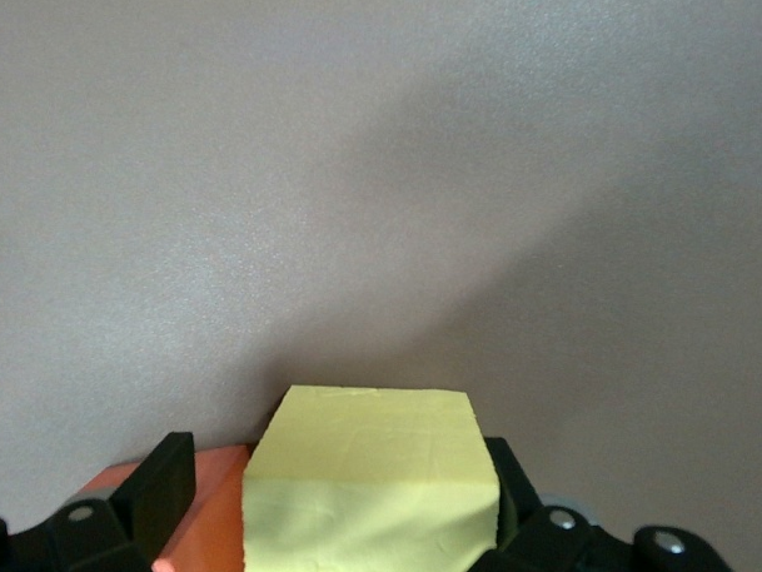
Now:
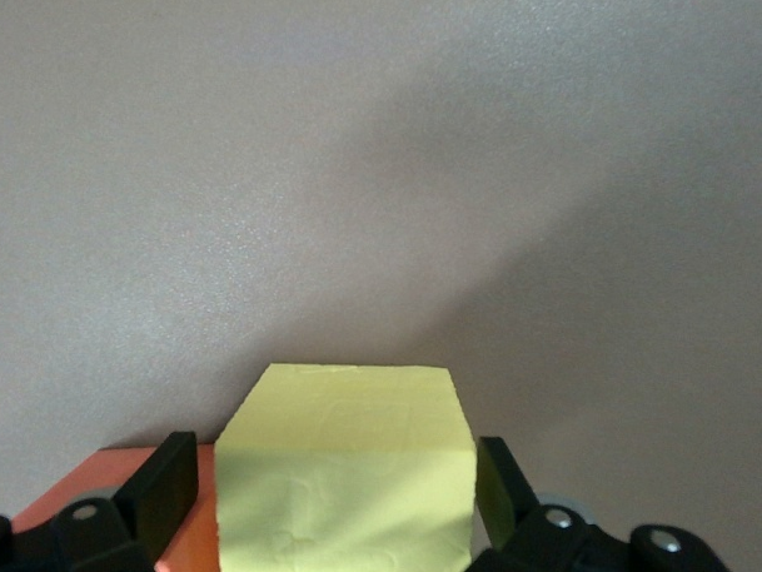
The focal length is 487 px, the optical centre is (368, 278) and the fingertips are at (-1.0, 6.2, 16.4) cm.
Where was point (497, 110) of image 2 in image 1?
[499, 116]
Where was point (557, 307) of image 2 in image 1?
[562, 310]
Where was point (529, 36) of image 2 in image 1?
[533, 42]
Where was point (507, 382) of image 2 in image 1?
[513, 384]
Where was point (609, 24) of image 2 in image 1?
[613, 29]
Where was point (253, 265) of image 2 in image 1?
[256, 270]
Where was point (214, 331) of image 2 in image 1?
[218, 335]
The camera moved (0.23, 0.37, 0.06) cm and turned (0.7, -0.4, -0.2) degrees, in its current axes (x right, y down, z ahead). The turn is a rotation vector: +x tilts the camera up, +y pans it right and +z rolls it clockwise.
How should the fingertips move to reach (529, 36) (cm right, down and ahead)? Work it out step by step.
Same point in image 1: (533, 42)
Lens distortion: small
With the camera's turn undone = (533, 42) rotated by (-0.7, 0.4, 0.2) degrees = (537, 49)
Disparity in y = 49 − 36 = 13 px
Pixels from centre = 49 − 278 = -229 px
Depth = (focal length × move down − pixels from centre × move ahead) ÷ disparity = (487 × 0.37 − (-229) × 0.06) ÷ 13 = (180.19 − (-13.74)) ÷ 13 = 193.93 ÷ 13 = 14.9 cm
Right of the camera = (x − centre x) × depth ÷ focal length = (529 − 368) × 14.9 ÷ 487 = 4.9 cm
Down from the camera = (y − centre y) × depth ÷ focal length = (36 − 278) × 14.9 ÷ 487 = -7.4 cm
From the fingertips = (right, down, depth) − fingertips = (4.9, -7.4, 14.9) − (-1.0, 6.2, 16.4) = (5.9, -13.6, -1.5) cm
Between the fingers? no
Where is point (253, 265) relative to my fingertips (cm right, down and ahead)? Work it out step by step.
Same point in image 1: (256, 270)
Lens distortion: small, but the shift is too small to rely on once the turn is undone
Estimated depth ≈ 16.9 cm
Right of the camera = (x − centre x) × depth ÷ focal length = (253 − 368) × 16.9 ÷ 487 = -4.0 cm
Down from the camera = (y − centre y) × depth ÷ focal length = (265 − 278) × 16.9 ÷ 487 = -0.5 cm
From the fingertips = (right, down, depth) − fingertips = (-4.0, -0.5, 16.9) − (-1.0, 6.2, 16.4) = (-3.0, -6.7, 0.5) cm
Between the fingers? no
